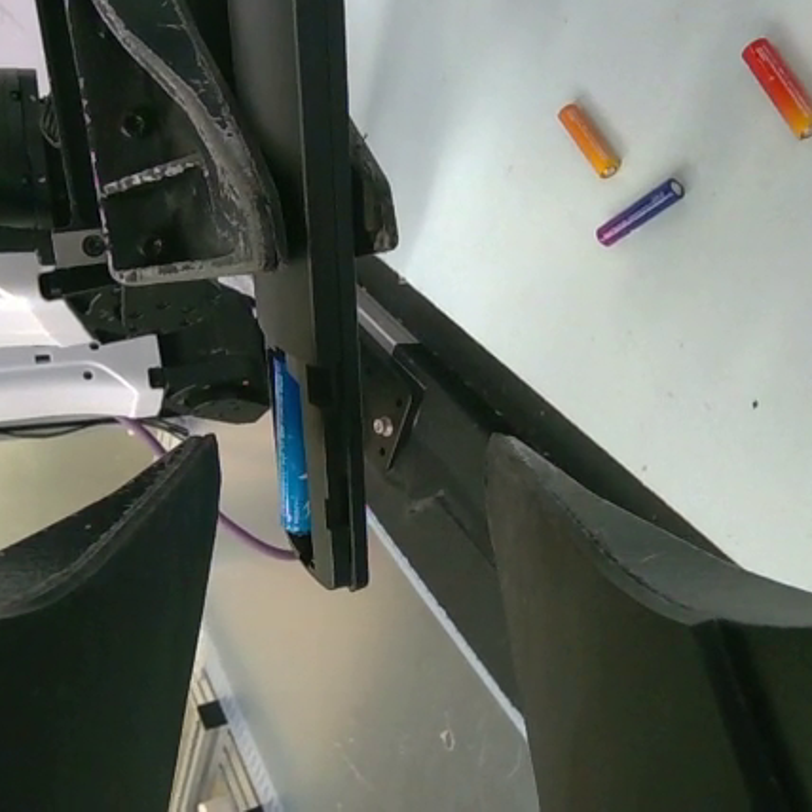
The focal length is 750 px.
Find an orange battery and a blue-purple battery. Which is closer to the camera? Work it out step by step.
Orange battery: pixel (583, 129), depth ≈ 35.3 cm
Blue-purple battery: pixel (666, 194), depth ≈ 31.8 cm
Compare the depths: 31.8 < 35.3
Answer: blue-purple battery
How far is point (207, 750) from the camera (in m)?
0.823
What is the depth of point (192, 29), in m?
0.151
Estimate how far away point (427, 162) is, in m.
0.469
